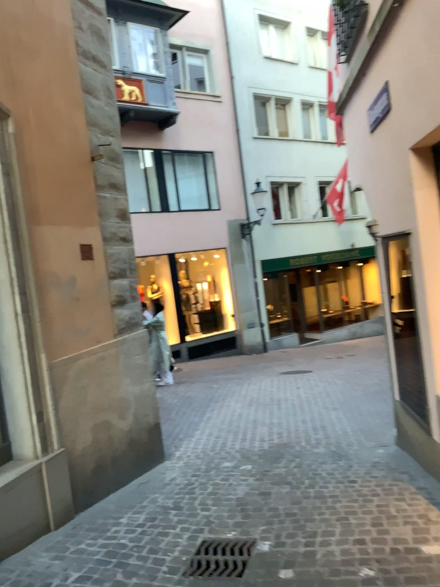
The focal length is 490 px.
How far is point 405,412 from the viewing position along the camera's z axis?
14.0 feet

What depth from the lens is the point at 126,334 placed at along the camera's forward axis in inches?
187

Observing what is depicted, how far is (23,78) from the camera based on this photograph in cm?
365

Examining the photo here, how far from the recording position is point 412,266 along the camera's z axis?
3.66 meters

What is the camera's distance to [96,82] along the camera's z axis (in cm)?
466

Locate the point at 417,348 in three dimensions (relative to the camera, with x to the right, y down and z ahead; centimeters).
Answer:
(152, 47, 379)

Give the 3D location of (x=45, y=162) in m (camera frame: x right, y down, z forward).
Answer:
(-1.34, -0.96, 3.82)

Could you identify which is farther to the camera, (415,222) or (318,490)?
(318,490)

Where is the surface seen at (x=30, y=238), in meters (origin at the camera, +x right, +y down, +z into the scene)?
(-1.36, -0.35, 3.56)

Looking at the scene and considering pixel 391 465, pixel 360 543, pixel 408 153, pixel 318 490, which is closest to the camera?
pixel 360 543

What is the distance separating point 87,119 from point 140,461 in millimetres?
3230

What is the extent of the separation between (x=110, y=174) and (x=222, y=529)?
3.22 metres

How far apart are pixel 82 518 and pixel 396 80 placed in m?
3.92

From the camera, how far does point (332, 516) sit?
333 centimetres

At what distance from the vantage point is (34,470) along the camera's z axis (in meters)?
3.37

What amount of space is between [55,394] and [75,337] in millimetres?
510

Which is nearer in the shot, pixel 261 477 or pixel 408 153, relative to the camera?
pixel 408 153

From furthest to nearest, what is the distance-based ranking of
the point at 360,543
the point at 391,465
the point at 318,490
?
the point at 391,465, the point at 318,490, the point at 360,543

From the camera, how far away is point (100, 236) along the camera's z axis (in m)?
4.50

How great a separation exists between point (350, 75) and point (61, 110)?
9.31 feet

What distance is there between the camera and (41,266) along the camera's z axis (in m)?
3.68

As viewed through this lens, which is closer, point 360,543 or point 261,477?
point 360,543

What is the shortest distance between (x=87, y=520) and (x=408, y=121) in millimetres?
3612
